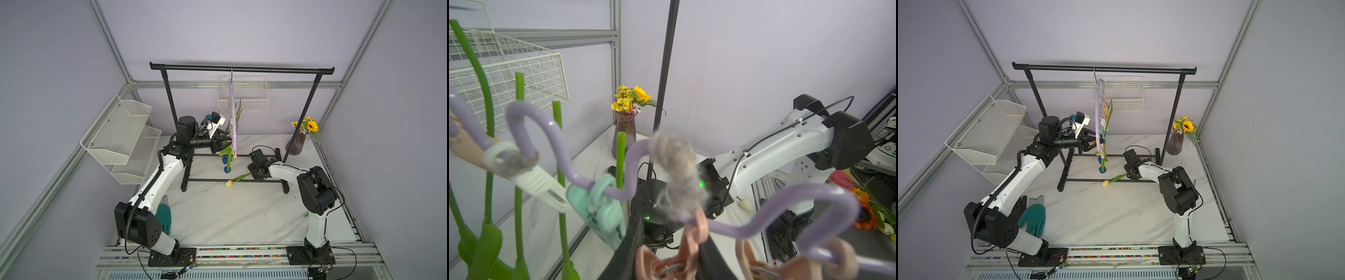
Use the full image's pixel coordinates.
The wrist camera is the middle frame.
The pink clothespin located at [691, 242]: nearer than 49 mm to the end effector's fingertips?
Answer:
Yes.
